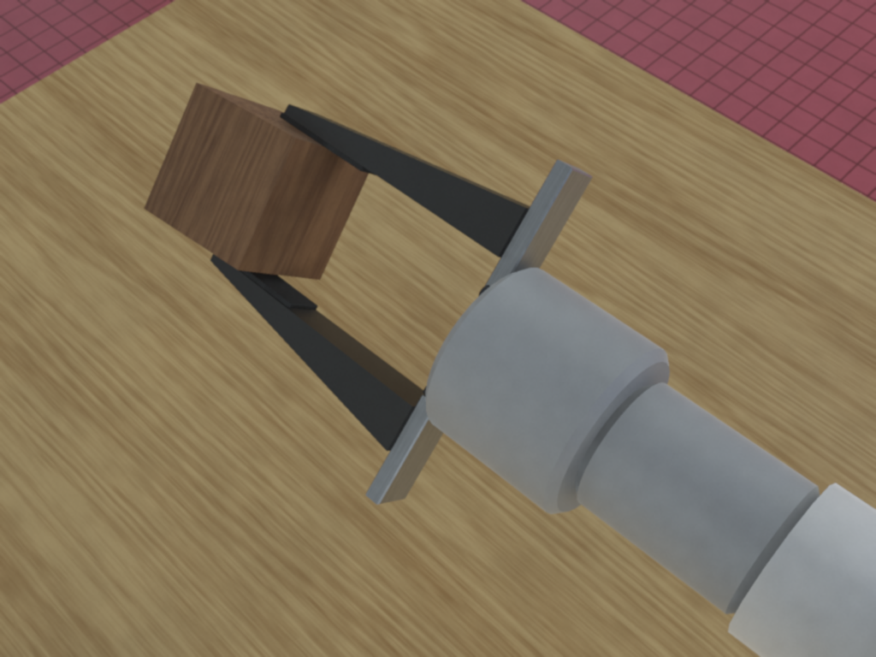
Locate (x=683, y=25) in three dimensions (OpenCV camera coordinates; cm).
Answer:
(39.6, -48.9, 180.2)

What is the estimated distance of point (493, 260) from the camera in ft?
1.594

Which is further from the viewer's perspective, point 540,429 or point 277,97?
point 277,97

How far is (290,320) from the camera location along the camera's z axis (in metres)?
0.369

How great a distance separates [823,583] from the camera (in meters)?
0.273

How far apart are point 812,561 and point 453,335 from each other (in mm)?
112

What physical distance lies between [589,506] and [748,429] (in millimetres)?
140

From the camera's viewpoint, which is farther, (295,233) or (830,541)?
(295,233)

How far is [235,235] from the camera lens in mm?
363

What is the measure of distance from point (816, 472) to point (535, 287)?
0.532 ft

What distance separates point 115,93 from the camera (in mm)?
559

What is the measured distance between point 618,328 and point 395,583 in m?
0.139

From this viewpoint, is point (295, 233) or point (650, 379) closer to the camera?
point (650, 379)

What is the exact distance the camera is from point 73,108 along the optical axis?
554mm

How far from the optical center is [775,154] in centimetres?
51.7

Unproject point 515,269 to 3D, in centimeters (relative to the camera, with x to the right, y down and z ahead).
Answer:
(2.3, -1.8, 33.2)

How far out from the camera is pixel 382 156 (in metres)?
0.354

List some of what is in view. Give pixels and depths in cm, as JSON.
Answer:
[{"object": "cube", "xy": [253, 187], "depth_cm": 36.0}]
